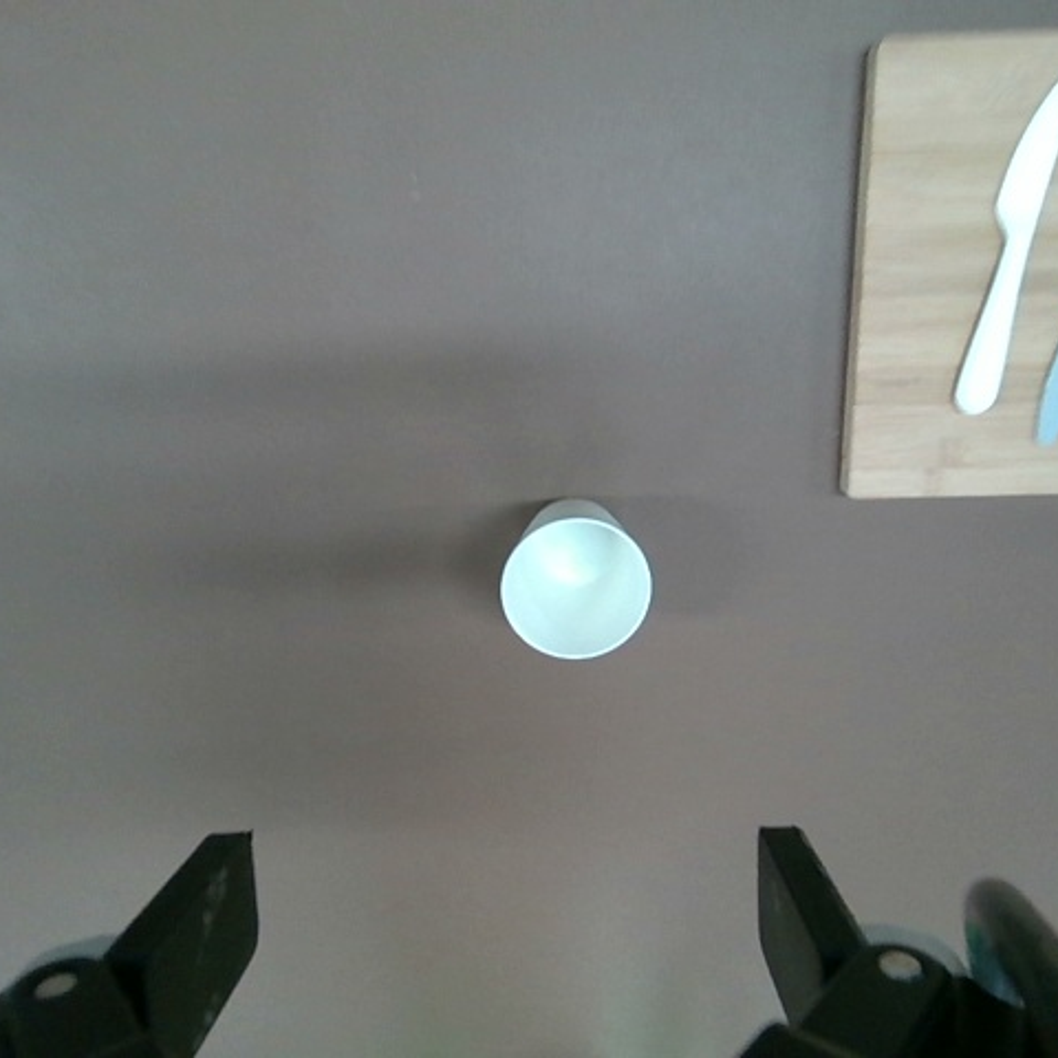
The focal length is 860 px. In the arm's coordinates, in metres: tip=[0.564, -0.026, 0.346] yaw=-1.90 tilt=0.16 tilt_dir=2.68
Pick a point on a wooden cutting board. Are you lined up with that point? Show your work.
Wooden cutting board: at (911, 263)
Where the gripper would land: (550, 471)
Gap right in the image ~ 0.197 m
Gap up in the image ~ 0.116 m
Image right, in the arm's axes = (cos(yaw), sin(yaw)) = (cos(-1.90), sin(-1.90)) = (-0.323, -0.946)
Image up, in the arm's axes = (-sin(yaw), cos(yaw)) = (0.946, -0.323)
Move = gap right * image right + gap up * image up = 0.197 * (-0.323, -0.946) + 0.116 * (0.946, -0.323) = (0.046, -0.224) m
Target = tip + move = (0.564, -0.026) + (0.046, -0.224) = (0.610, -0.250) m
Length of the move = sqrt(0.046**2 + (-0.224)**2) = 0.229 m
Lined up (within 0.02 m)? 0.229 >= 0.02, so no
